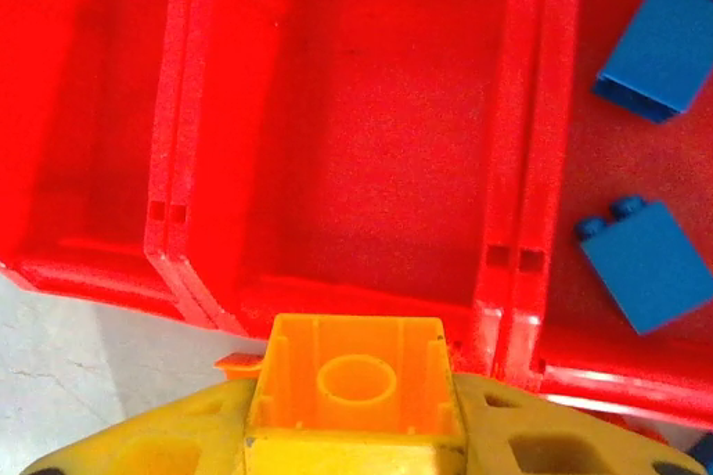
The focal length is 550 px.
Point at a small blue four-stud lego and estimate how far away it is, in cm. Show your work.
Location: (658, 279)
Edge pixels: (611, 208), (682, 315)
Span in the image = sqrt((682 - 611)^2 + (315 - 208)^2) = 128 px
True span: about 4.6 cm
Depth = focal length * true span / span in the image = 550 * 4.6 / 128 = 19.8 cm
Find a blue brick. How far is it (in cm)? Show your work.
Location: (676, 39)
Edge pixels: (629, 26), (709, 73)
Span in the image = sqrt((709 - 629)^2 + (73 - 26)^2) = 93 px
True span: about 3.1 cm
Depth = focal length * true span / span in the image = 550 * 3.1 / 93 = 18.3 cm
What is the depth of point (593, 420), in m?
0.07
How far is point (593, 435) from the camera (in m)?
0.07
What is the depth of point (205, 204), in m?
0.21
